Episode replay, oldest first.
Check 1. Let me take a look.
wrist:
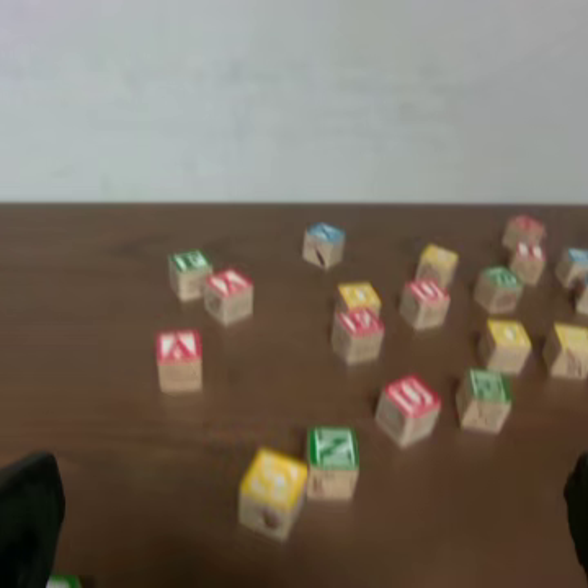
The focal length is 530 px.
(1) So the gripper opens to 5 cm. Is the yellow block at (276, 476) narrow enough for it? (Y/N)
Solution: Y.
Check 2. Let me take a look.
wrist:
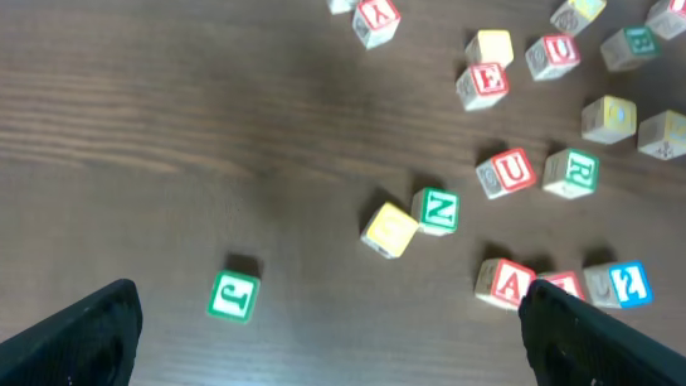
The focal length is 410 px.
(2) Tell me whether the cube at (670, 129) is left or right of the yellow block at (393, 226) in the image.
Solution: Right.
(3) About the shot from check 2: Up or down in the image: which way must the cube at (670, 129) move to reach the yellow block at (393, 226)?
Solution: Down.
